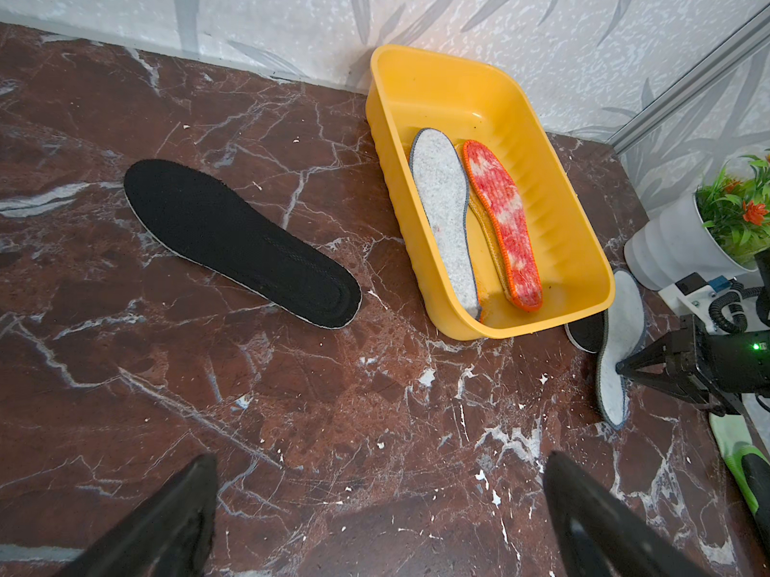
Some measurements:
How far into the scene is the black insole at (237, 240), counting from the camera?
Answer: approximately 30.3 centimeters
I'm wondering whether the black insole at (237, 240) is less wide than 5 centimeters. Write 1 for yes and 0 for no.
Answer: 0
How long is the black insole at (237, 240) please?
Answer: approximately 23.8 centimeters
